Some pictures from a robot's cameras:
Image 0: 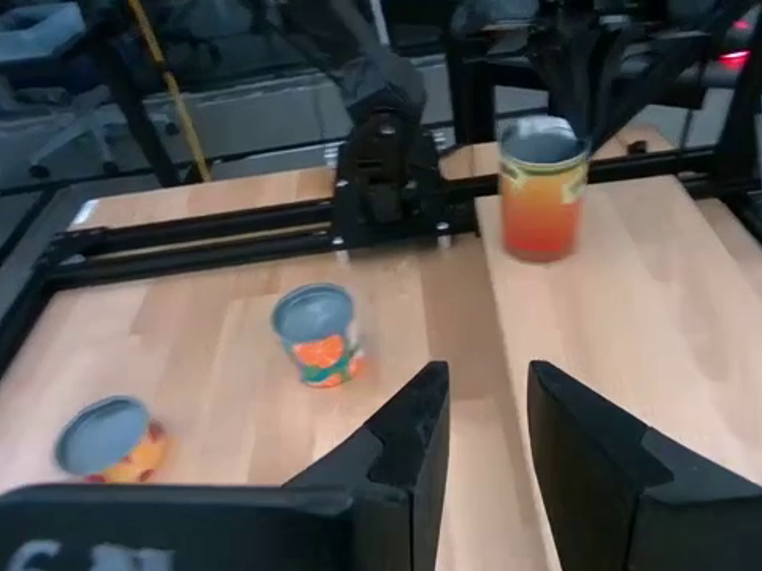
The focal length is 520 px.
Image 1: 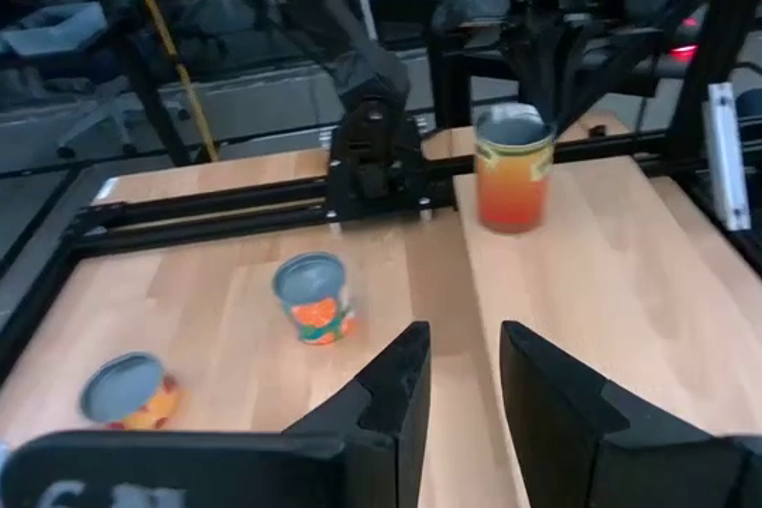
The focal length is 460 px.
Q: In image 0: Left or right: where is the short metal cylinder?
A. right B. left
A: A
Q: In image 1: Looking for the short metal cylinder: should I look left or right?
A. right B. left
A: A
